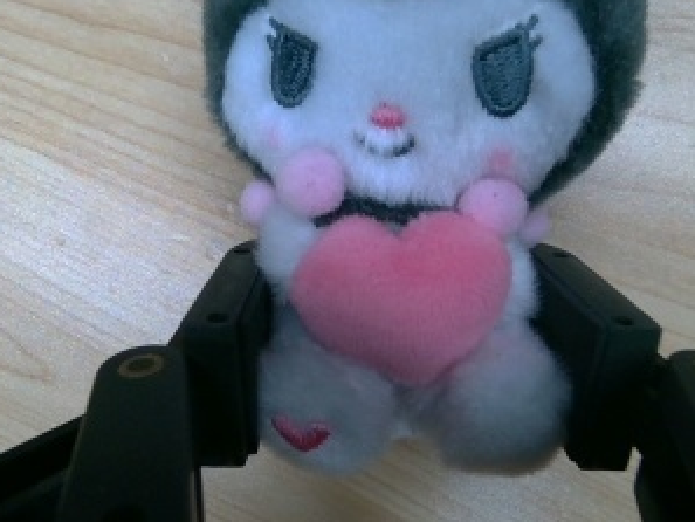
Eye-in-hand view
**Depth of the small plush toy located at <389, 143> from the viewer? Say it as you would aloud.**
eight centimetres

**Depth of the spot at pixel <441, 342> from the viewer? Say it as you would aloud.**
seven centimetres

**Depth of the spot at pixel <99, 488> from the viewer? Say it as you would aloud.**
five centimetres

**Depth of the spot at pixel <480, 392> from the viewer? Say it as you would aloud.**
eight centimetres

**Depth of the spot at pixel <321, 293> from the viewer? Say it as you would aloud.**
eight centimetres

